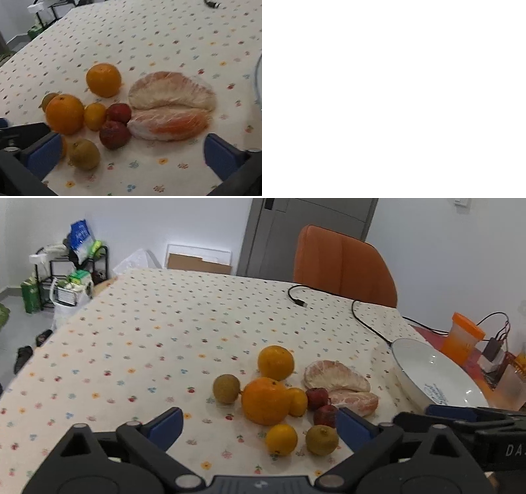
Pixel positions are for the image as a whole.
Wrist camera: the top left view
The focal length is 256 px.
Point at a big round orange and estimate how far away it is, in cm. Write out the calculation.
Location: (65, 114)
Opposite edges: (64, 94), (64, 135)
Size in the image = 135 - 94 = 41 px
Physical size ≈ 4.1 cm
Depth = focal length * physical size / size in the image = 256 * 4.1 / 41 = 25.6 cm
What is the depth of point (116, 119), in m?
0.233
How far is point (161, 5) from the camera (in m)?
0.475
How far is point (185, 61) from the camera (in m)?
0.302
